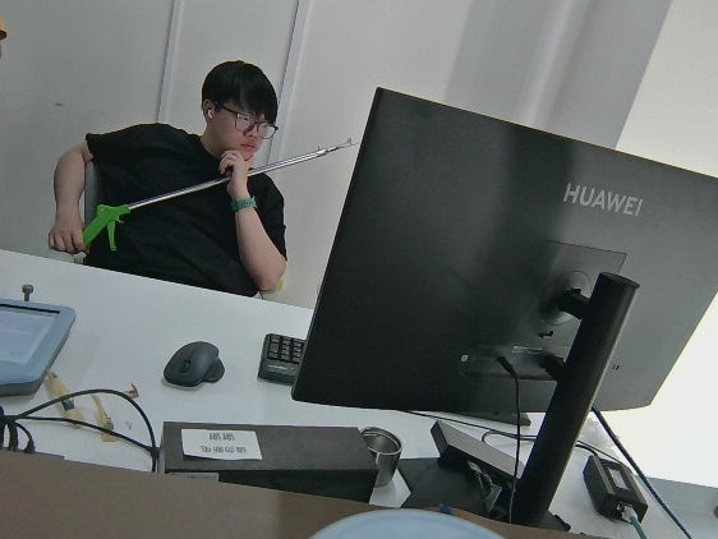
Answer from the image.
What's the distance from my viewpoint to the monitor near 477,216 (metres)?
0.557 metres
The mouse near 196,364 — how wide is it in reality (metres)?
0.078 metres
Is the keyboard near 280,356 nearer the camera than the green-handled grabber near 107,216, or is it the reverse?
the keyboard
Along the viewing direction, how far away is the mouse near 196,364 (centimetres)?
83.5 centimetres
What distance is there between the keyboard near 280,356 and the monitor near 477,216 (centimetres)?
47.5 centimetres
